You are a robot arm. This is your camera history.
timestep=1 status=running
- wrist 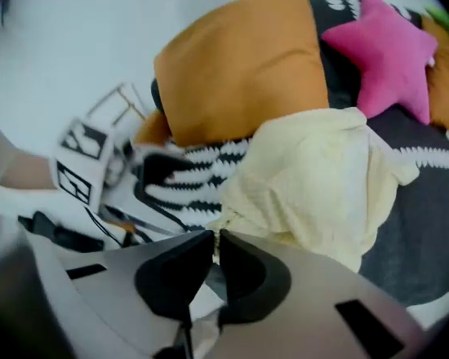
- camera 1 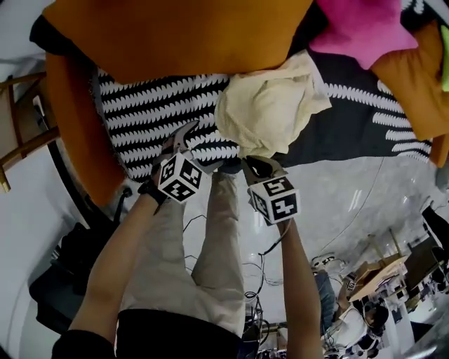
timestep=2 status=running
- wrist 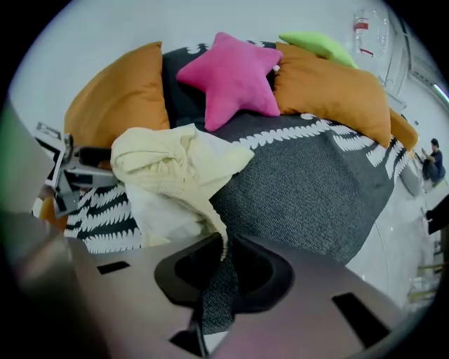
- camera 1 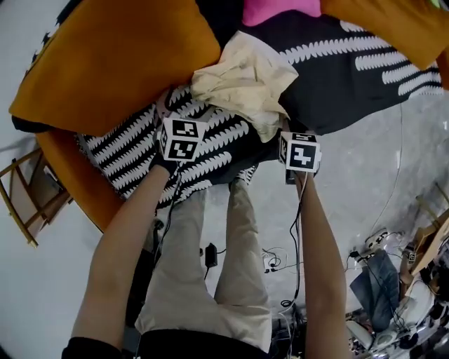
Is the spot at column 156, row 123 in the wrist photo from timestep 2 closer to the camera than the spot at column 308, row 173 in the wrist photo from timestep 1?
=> Nope.
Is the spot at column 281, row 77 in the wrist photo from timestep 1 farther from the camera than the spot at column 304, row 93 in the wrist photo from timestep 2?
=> Nope.
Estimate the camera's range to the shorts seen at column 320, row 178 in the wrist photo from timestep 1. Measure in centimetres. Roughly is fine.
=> 17 cm.
